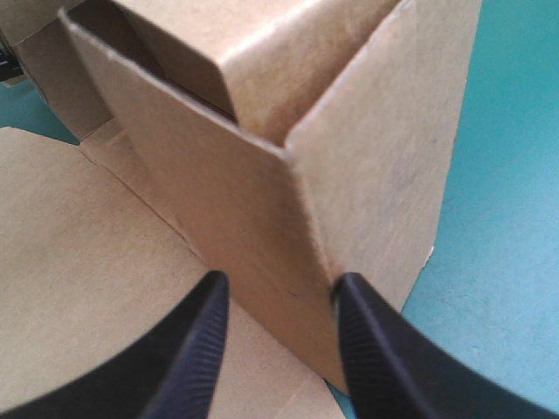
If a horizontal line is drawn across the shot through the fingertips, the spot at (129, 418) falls below it.
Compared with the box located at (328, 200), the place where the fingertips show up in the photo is lower.
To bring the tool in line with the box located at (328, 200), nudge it right.
